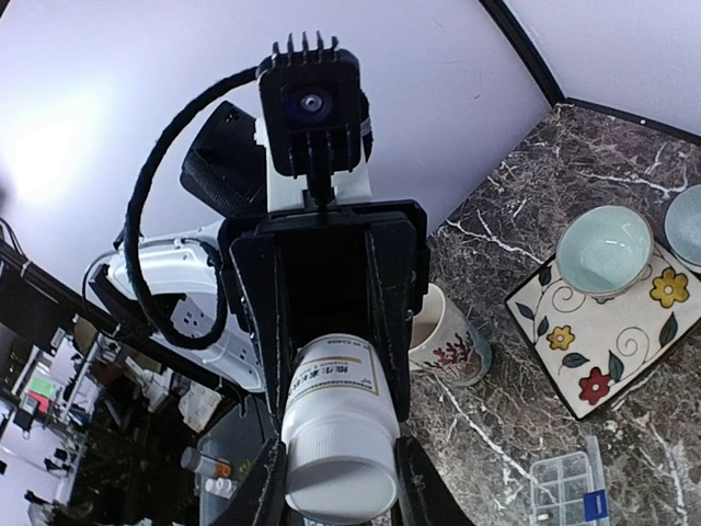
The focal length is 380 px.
Between point 49,367 and point 21,312, the more distant from the lens is point 49,367.
distance from point 500,114 to point 401,88 is roughly 9 inches
Measured from the camera, point 500,114 is 26 inches away.
